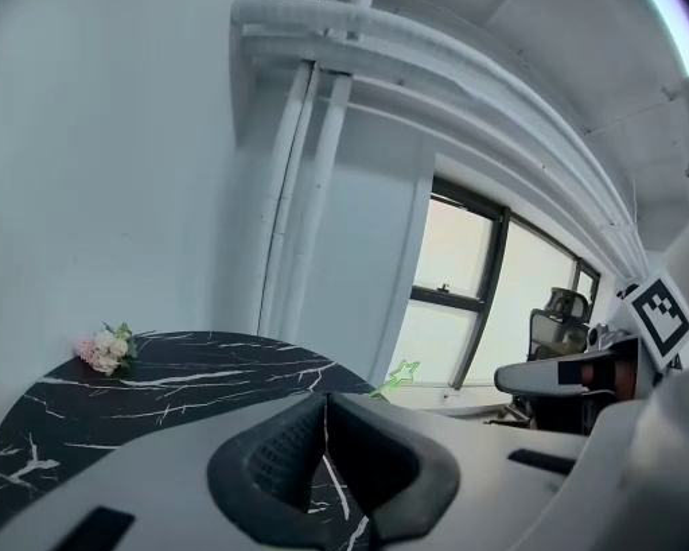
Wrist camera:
* **the point at (345, 310) camera depth:** 121.8 cm
* **camera-nearest of the point at (207, 280) and the point at (152, 357):** the point at (152, 357)
* **est. distance the point at (393, 182) to the point at (373, 147):** 24.6 cm
